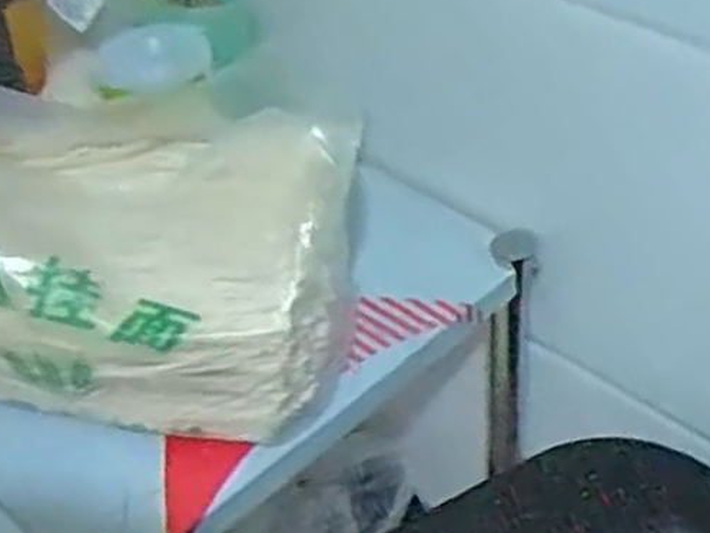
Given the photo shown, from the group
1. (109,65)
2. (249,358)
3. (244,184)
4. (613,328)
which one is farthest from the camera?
(109,65)

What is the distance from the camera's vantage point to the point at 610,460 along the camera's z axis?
0.655 metres

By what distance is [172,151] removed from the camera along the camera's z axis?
2.345 feet

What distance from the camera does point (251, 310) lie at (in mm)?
594

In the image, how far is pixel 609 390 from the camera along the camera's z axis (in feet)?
2.641

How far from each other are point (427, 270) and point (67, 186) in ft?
1.168

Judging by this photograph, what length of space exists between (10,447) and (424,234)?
389mm

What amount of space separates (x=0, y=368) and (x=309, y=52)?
355mm

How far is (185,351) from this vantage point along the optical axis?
582mm

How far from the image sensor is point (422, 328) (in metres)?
0.710

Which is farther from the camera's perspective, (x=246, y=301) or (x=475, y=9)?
(x=475, y=9)

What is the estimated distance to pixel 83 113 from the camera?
2.407 feet

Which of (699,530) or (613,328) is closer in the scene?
(699,530)

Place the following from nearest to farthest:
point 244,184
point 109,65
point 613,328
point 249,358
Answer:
point 249,358 < point 244,184 < point 613,328 < point 109,65

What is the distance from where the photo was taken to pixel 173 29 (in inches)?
32.41

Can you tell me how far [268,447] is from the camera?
2.092ft

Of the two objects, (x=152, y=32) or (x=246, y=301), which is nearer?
(x=246, y=301)

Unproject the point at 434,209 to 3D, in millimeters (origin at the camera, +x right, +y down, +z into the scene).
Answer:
(70, -49, 900)

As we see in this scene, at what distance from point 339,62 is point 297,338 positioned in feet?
0.987

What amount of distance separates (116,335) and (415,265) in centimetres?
40.2

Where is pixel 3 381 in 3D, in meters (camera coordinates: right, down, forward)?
(-0.217, 0.071, 0.649)

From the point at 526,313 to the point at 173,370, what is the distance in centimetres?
30.3

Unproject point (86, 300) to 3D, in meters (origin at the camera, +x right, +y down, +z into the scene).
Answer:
(-0.150, 0.019, 0.584)
